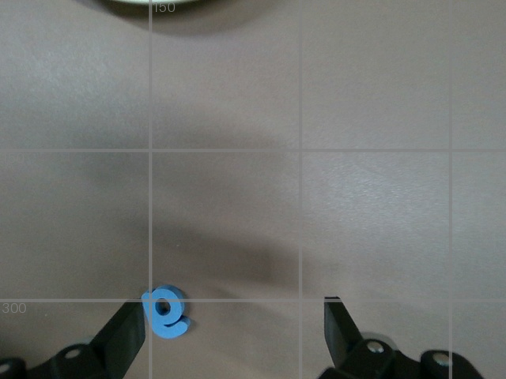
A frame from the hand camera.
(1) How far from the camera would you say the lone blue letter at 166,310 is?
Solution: About 20.0 cm
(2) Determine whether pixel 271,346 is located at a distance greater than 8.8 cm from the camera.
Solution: Yes
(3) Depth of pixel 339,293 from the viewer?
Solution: About 19.5 cm
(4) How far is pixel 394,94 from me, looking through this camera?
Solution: About 18.6 cm
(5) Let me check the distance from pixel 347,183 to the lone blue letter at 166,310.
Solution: About 14.2 cm
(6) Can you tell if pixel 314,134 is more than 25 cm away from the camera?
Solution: No
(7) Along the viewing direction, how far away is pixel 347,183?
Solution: About 19.0 cm
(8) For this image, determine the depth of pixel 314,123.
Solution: About 18.8 cm
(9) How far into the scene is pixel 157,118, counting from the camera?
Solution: About 19.0 cm
